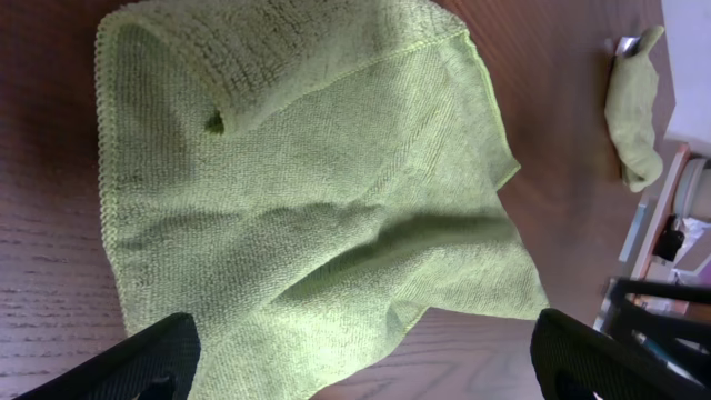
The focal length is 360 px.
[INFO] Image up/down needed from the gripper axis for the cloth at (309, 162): up
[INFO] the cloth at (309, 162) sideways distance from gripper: left by 2.3 cm
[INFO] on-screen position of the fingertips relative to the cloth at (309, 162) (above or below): below
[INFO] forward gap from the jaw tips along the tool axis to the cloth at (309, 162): 9.4 cm
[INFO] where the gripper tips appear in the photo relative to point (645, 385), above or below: above
